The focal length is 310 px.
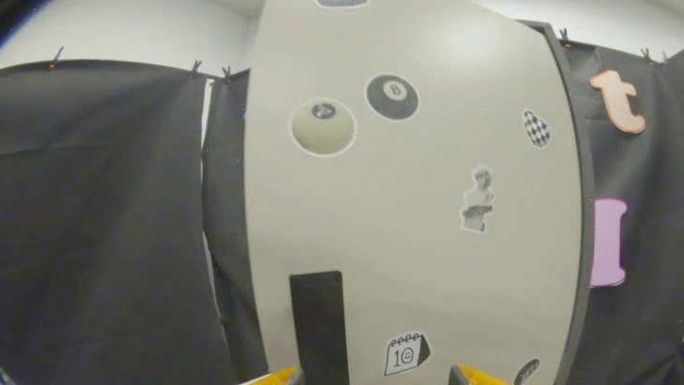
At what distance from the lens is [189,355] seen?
874mm

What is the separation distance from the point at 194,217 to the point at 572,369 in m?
1.555

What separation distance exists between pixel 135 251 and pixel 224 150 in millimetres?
532

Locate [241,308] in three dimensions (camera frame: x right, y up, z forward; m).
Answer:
(-0.381, -0.464, 1.017)

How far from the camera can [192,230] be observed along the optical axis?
1036 millimetres

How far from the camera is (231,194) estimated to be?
1.075 m

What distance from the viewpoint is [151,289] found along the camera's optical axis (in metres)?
0.892

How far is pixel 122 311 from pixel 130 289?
101 millimetres

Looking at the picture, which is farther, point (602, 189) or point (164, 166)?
point (164, 166)

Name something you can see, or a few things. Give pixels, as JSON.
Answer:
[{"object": "dark vertical handle", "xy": [323, 352]}, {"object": "shoe cabinet", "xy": [416, 230]}]

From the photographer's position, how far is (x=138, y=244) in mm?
913

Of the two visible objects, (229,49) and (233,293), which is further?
(229,49)

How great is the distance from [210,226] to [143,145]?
1.528ft

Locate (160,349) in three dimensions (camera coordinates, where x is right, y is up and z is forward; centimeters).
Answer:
(-67.3, -58.3, 83.0)

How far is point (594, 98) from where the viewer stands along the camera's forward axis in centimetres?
78.8

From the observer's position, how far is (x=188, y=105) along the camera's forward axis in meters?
1.136

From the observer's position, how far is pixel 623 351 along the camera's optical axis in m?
0.623
